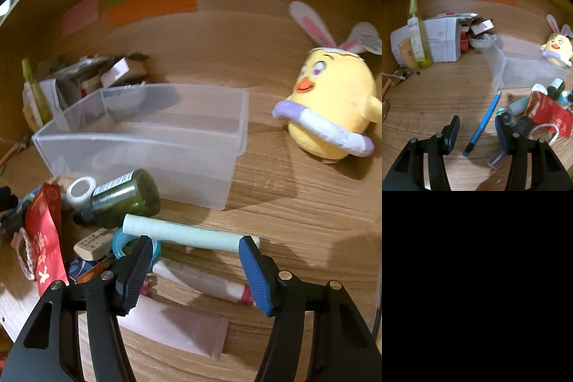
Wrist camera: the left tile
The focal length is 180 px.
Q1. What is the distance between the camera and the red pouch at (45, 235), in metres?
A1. 0.124m

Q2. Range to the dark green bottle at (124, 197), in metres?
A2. 0.134m

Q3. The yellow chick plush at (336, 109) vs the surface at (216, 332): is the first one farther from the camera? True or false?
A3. True

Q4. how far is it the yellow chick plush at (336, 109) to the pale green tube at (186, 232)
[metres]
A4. 0.215m

